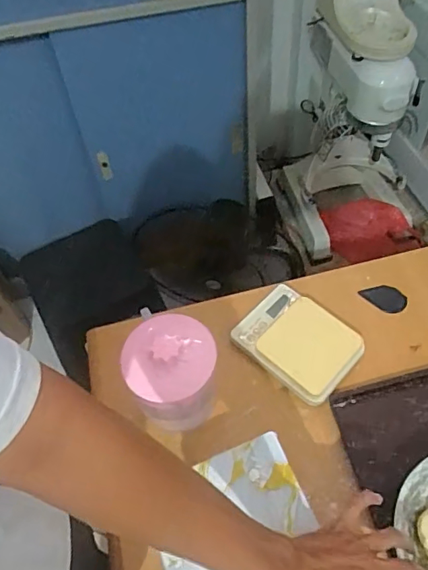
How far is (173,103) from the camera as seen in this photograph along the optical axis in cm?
137.6

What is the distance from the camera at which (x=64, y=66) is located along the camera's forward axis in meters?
1.127

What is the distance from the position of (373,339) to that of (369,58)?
33.18 inches

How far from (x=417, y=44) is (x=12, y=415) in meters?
1.637

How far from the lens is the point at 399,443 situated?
2.280 ft

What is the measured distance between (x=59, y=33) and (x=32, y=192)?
0.463m

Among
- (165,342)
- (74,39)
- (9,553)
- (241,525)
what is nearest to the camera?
(241,525)

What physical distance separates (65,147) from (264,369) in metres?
0.877

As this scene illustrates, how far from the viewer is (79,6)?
3.326 feet

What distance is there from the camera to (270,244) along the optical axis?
1748mm

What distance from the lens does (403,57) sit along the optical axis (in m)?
1.254

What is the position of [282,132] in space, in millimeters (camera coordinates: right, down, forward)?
(261, -573, 1829)

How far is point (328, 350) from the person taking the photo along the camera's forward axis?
754 mm

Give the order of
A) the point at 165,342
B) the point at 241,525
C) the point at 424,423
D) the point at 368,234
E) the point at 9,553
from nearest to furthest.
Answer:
the point at 241,525
the point at 9,553
the point at 165,342
the point at 424,423
the point at 368,234

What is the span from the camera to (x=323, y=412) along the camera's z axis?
0.736 metres

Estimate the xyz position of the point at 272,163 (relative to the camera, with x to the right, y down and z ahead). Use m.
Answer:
(0.238, -0.494, 1.987)

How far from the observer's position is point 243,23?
116.2 cm

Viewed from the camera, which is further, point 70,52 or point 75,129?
point 75,129

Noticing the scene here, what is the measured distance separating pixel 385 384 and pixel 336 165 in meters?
1.141

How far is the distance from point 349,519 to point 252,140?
5.362ft

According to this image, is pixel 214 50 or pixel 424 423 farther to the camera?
pixel 214 50

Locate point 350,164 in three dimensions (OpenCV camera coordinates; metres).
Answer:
(0.493, -0.435, 1.749)
